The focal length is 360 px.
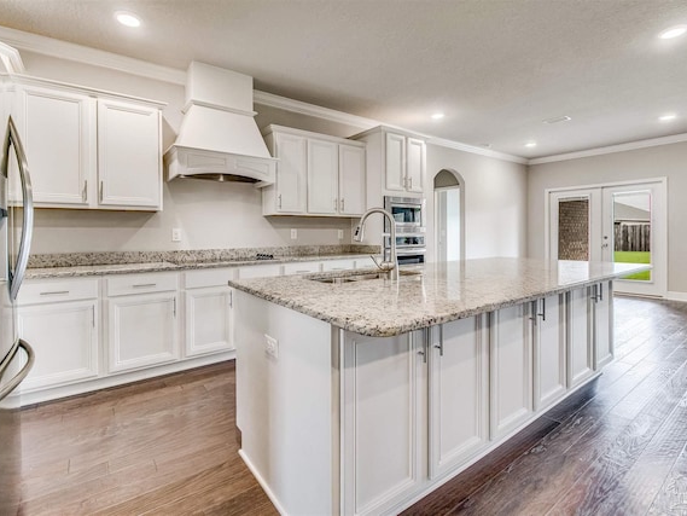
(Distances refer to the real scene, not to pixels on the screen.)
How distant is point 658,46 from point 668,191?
385 centimetres

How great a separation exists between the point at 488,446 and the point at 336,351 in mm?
1103

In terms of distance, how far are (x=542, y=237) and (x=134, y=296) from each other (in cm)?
727

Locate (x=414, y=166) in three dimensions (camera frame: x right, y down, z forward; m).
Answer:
(0.92, -1.18, 4.62)

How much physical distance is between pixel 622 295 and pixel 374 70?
19.1 ft

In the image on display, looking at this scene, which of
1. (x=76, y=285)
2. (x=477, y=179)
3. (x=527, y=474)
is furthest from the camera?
(x=477, y=179)

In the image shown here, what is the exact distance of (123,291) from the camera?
275cm

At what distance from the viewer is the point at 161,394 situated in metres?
2.64

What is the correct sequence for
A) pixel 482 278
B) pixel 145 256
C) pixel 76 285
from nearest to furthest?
pixel 482 278 < pixel 76 285 < pixel 145 256

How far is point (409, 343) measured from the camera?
139 cm

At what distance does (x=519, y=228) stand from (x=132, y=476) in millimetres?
7471

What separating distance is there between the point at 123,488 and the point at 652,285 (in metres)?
7.50

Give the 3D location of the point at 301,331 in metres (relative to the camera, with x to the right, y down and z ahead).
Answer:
(-0.16, 0.27, 1.34)

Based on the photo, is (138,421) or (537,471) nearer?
(537,471)

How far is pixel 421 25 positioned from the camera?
272 cm

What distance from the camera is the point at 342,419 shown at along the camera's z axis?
1216 mm

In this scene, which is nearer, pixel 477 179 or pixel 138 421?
pixel 138 421

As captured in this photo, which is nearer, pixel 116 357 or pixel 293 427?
pixel 293 427

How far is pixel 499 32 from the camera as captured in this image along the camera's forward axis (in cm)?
279

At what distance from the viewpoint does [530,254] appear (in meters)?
7.56

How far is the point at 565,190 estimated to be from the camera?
694 cm

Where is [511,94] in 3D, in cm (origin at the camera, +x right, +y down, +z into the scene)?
(188, -183, 403)

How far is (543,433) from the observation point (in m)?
2.02
